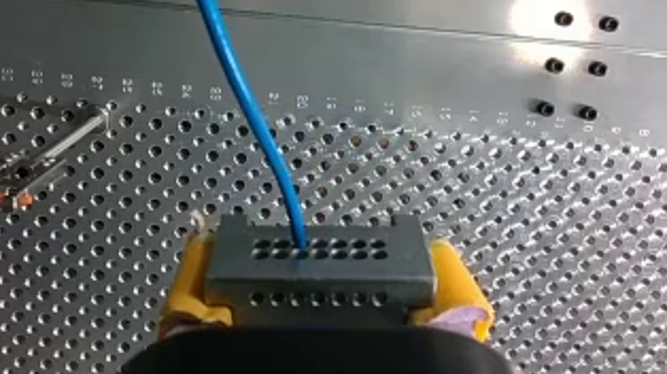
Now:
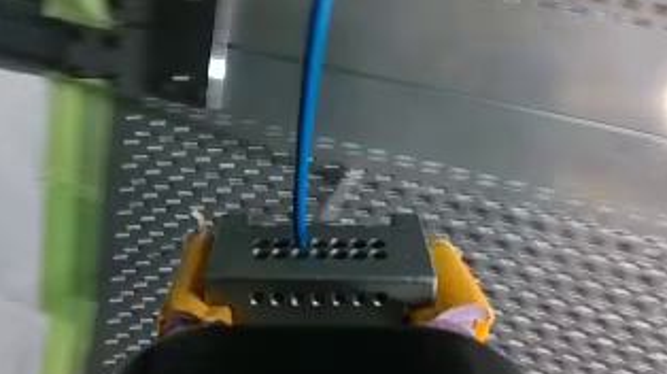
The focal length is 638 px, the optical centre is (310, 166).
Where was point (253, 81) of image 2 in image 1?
out of view
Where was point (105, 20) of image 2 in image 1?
out of view
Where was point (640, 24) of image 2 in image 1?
out of view
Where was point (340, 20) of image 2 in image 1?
out of view
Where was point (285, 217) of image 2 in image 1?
[44, 168]
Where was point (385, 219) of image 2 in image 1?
[153, 154]
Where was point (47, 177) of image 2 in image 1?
out of view
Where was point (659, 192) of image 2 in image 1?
[411, 84]
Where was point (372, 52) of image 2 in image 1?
out of view
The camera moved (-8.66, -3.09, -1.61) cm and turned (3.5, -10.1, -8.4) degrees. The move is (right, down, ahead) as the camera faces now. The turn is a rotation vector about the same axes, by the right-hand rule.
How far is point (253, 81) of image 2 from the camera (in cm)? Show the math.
In image 1: out of view, so can't triangulate
Depth ≈ 47.6 cm
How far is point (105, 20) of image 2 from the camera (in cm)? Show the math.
In image 1: out of view, so can't triangulate
Depth ≈ 48.7 cm
